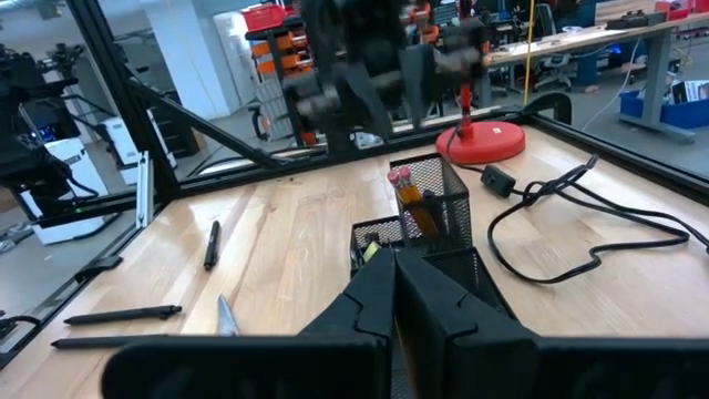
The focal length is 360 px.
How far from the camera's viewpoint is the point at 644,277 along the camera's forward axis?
0.30 m

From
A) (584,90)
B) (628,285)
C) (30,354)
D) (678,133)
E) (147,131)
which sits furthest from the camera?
(584,90)

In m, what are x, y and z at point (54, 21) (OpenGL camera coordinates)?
(-3.060, 1.813, -3.618)

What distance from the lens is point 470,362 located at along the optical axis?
4.9 cm

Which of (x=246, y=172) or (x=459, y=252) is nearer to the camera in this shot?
(x=459, y=252)

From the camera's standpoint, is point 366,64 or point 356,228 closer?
point 366,64

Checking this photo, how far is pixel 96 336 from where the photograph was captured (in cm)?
36.7

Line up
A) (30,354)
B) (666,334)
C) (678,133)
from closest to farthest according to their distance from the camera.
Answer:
(666,334)
(30,354)
(678,133)

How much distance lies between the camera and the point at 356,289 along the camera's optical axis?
7.6cm

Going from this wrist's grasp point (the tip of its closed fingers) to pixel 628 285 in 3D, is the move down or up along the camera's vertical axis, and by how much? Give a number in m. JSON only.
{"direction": "down", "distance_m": 0.053}

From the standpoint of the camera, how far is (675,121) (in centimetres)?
230.3

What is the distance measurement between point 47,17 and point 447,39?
4892 millimetres

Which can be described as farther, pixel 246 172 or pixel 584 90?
pixel 584 90

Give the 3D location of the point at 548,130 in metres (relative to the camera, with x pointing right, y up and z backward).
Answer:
(0.342, 0.124, -0.634)

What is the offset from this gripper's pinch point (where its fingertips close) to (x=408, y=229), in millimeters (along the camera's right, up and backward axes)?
(35, -8, -208)

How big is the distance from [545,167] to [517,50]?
1972mm

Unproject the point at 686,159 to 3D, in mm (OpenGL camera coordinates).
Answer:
(1845, 231, -1992)

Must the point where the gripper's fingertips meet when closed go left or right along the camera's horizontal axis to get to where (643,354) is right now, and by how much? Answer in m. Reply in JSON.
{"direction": "right", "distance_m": 0.017}

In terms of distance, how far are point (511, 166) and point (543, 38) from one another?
2319 millimetres

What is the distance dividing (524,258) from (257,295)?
275 mm

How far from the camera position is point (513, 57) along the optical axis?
2004 mm

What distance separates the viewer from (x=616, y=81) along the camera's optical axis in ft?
11.52

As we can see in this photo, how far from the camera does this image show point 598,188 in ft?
1.43

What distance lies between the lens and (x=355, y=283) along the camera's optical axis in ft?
0.26

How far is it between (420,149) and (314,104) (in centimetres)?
38.8

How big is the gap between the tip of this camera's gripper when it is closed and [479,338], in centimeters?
5.4

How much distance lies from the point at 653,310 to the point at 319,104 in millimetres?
318
